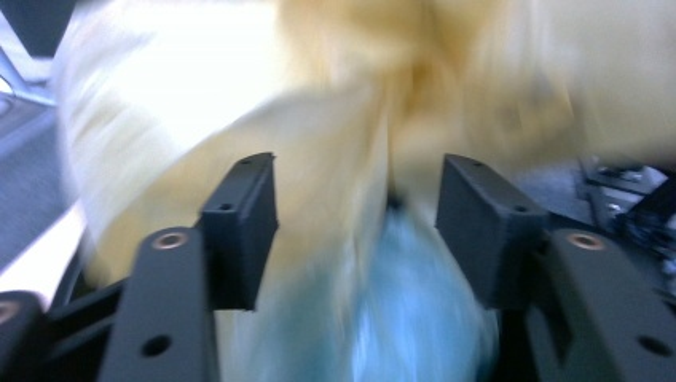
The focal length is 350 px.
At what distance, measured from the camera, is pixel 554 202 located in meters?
1.590

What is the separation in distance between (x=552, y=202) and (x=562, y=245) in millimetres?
1796

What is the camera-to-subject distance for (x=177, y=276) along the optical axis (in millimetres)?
63

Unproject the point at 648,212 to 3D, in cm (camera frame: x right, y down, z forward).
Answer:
(122.7, 8.8, 134.7)

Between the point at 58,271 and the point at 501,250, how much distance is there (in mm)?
532

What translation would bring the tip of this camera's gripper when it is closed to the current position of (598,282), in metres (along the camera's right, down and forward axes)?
(0.036, 0.010, -0.052)

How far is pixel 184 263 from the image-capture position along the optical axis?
0.066 metres

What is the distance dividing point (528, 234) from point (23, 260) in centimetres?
57.6

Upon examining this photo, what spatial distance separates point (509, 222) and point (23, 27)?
6.355 ft

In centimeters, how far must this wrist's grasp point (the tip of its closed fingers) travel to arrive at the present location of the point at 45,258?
51.3

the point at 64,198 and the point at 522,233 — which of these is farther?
the point at 64,198

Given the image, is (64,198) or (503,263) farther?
(64,198)

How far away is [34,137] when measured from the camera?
1.444 m

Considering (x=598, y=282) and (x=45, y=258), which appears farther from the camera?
(x=45, y=258)

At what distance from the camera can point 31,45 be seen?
1.428m

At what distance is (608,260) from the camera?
2.58 inches

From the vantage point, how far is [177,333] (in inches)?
2.04

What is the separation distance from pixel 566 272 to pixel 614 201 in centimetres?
202.9

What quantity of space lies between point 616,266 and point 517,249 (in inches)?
0.68

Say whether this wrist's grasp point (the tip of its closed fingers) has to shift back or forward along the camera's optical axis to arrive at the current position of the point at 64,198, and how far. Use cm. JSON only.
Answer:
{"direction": "forward", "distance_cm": 114.0}

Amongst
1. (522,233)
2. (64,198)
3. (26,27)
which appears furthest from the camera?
(26,27)

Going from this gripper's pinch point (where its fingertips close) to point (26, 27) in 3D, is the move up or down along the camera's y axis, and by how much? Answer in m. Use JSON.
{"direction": "up", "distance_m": 0.657}

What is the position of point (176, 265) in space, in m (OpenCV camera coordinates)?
(-0.031, 0.014, 0.066)

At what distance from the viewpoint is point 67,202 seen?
1.239 meters

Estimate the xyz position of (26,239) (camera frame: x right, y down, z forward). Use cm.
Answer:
(-102.3, 16.3, 113.0)

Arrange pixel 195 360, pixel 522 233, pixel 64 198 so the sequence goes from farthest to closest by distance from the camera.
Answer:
pixel 64 198
pixel 522 233
pixel 195 360

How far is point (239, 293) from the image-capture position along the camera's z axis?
7.8 centimetres
